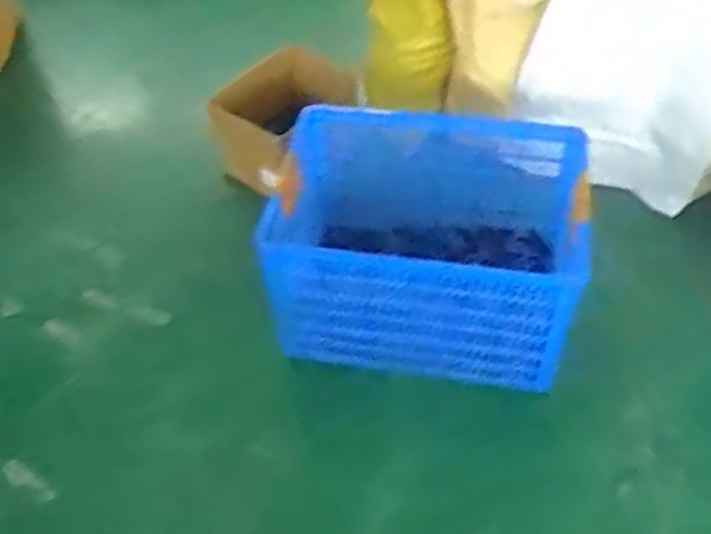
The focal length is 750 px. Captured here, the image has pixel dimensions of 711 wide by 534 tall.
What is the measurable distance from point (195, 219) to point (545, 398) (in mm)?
1067

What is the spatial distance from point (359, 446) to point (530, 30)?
3.679ft

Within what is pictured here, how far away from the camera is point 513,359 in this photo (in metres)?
1.633

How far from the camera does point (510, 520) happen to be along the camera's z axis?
152.9cm

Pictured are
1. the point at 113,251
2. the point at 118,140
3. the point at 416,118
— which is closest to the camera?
the point at 416,118

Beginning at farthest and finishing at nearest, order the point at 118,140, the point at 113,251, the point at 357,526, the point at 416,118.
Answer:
the point at 118,140 > the point at 113,251 > the point at 416,118 > the point at 357,526

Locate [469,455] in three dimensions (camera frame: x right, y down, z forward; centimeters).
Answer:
(24.6, 40.6, 161.0)

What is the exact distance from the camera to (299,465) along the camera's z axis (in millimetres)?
1625

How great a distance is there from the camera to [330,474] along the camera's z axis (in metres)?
1.616

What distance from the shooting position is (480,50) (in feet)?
6.317

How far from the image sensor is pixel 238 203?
2.164 meters

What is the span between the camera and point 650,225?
2.062m

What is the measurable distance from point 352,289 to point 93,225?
2.825ft

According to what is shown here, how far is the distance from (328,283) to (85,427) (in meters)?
0.652

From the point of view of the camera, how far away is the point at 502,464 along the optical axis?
1598mm

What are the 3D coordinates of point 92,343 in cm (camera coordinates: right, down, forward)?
(-70.2, 20.4, 198.6)

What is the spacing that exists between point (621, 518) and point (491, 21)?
118.7cm

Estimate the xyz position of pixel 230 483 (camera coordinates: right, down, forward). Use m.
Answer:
(-0.271, 0.467, 1.612)

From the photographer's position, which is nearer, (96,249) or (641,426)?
(641,426)

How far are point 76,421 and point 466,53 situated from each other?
1.337 meters

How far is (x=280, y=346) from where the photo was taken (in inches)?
69.28

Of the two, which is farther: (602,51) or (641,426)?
(602,51)

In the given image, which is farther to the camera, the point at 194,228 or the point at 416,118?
the point at 194,228
